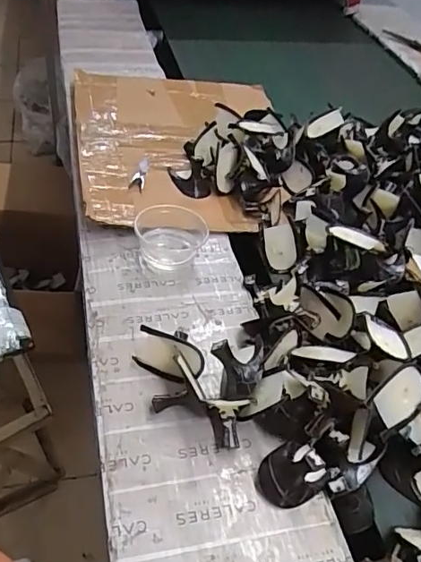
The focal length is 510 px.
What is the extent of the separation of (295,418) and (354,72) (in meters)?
1.050

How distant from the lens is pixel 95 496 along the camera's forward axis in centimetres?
123.3

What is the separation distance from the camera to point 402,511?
18.93 inches

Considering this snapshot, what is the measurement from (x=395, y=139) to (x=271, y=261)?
0.320m

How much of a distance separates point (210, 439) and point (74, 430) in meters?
0.939

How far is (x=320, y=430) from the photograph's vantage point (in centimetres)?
48.1

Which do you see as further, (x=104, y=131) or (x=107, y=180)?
(x=104, y=131)

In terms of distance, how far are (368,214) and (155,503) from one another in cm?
50.2

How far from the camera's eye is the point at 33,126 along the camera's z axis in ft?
7.188

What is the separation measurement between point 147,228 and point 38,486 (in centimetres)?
85.0

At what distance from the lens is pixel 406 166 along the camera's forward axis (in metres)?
0.802

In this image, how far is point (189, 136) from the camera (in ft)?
2.778

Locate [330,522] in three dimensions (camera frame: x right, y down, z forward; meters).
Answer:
(0.103, 0.209, 0.442)

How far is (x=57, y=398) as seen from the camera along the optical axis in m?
1.352

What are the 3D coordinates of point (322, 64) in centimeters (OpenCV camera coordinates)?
(27.0, -52.7, 127.5)

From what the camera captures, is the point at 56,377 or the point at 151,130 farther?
the point at 56,377

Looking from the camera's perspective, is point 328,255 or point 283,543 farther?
point 328,255

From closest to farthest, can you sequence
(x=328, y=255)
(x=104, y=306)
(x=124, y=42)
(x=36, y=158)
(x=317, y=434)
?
(x=317, y=434) → (x=104, y=306) → (x=328, y=255) → (x=124, y=42) → (x=36, y=158)

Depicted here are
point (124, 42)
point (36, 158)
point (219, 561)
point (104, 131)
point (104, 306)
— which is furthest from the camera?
point (36, 158)

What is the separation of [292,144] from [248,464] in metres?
0.500

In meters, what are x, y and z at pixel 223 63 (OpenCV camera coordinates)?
(0.030, -0.537, 1.273)

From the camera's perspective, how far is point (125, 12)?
4.104 feet

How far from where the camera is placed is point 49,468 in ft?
3.944
